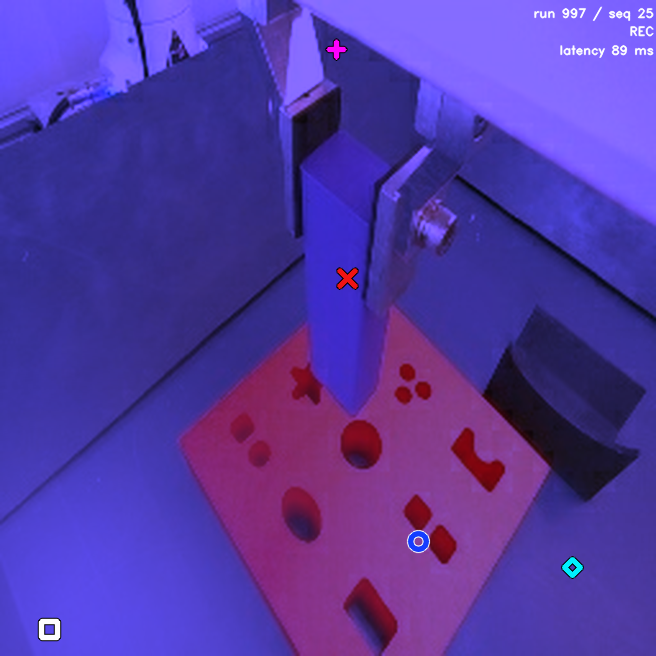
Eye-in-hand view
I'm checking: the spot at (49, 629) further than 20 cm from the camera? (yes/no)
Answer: Yes
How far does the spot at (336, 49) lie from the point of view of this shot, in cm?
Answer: 54.0 cm
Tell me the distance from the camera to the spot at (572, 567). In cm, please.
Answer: 34.9 cm
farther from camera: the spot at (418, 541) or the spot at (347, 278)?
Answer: The spot at (418, 541)
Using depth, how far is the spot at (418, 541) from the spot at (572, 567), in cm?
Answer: 15.5 cm
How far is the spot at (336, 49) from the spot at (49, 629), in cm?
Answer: 56.5 cm
